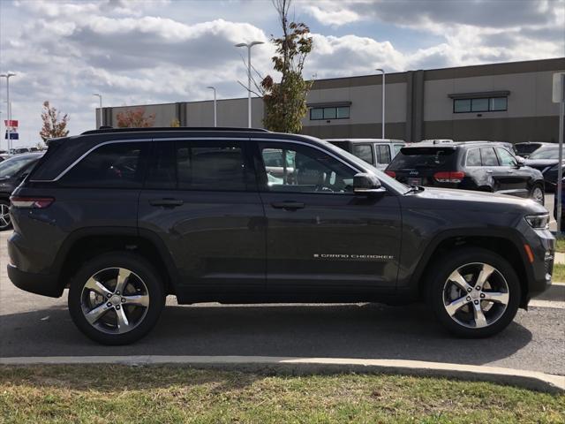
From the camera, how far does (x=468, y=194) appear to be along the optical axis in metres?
5.43

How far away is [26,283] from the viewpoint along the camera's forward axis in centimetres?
521

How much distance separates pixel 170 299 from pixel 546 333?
3996mm

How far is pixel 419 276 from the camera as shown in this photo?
517 cm

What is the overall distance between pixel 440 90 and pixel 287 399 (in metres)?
46.0

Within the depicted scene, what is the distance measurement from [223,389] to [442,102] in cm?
4574

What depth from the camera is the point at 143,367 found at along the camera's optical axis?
14.3 feet

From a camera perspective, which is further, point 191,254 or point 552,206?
point 552,206

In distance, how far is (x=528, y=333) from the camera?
552cm

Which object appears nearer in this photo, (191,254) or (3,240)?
(191,254)

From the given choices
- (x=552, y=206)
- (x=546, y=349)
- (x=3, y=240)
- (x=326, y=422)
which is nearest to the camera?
(x=326, y=422)

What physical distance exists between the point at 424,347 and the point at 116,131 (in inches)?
130

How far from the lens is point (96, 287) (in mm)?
5094

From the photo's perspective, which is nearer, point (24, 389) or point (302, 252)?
point (24, 389)

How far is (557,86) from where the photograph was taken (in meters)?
10.4

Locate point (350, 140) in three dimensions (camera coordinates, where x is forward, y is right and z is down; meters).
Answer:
(14.27, 1.62, -1.71)

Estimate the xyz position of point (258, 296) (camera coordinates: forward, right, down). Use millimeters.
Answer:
(5207, -210, 729)

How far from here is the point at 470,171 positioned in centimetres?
1073

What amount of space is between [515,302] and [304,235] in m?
1.93

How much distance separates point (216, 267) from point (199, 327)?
3.22 ft

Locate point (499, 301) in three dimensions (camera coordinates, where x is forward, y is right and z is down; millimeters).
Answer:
(5203, 1874, 775)

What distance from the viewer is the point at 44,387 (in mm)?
3971

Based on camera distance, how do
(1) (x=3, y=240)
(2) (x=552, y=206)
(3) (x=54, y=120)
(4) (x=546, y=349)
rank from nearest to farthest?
(4) (x=546, y=349)
(1) (x=3, y=240)
(2) (x=552, y=206)
(3) (x=54, y=120)
